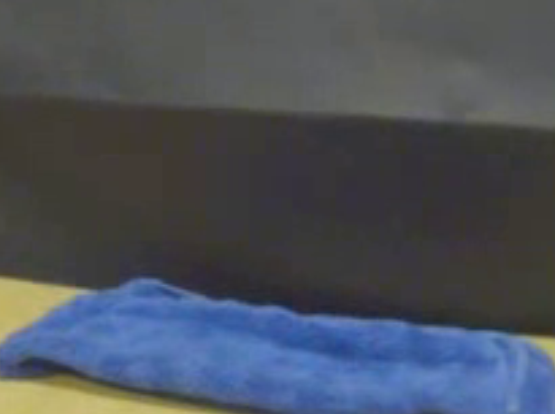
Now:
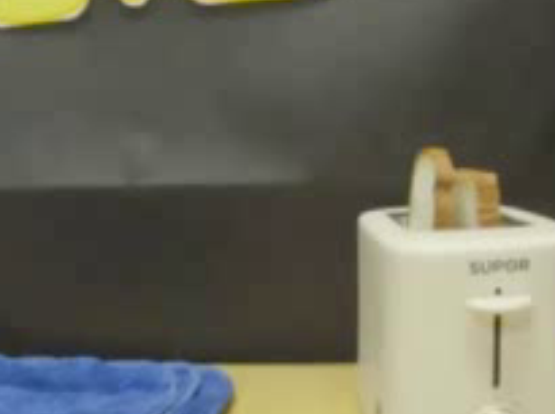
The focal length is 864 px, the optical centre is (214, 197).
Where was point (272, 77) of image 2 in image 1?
out of view
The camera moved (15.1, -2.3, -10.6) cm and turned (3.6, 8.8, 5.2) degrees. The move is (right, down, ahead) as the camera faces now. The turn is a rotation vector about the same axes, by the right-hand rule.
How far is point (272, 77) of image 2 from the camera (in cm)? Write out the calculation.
Same point in image 1: out of view, so can't triangulate
Estimated depth ≈ 73.1 cm
